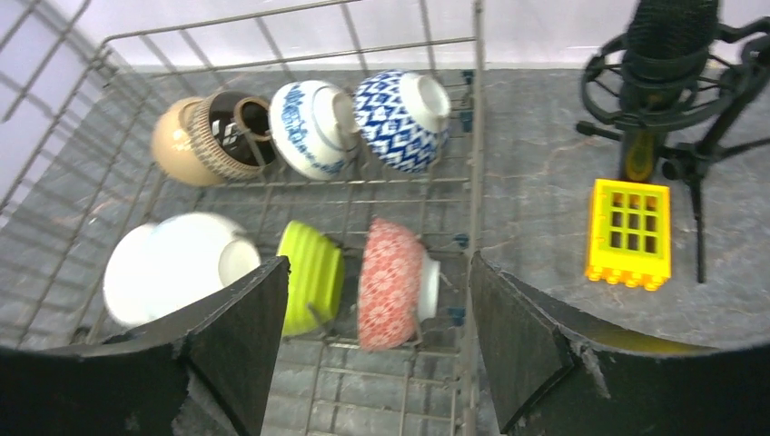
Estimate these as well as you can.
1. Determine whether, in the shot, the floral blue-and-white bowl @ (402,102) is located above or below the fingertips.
Above.
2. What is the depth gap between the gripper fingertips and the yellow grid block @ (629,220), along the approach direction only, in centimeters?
About 15.4 centimeters.
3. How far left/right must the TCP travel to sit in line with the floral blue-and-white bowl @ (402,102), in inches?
0.8 inches right.
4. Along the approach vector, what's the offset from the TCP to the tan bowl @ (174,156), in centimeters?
About 27.3 centimeters.
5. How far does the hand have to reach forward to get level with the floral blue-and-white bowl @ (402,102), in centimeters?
About 24.4 centimeters.
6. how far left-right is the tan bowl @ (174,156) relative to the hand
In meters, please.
0.249 meters left.
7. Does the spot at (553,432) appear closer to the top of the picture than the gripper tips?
No.
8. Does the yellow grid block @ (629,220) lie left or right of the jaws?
Right.
